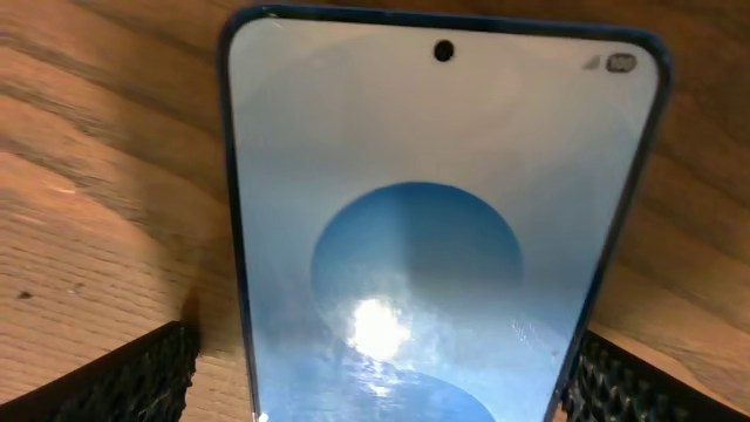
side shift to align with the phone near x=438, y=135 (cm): 1 right
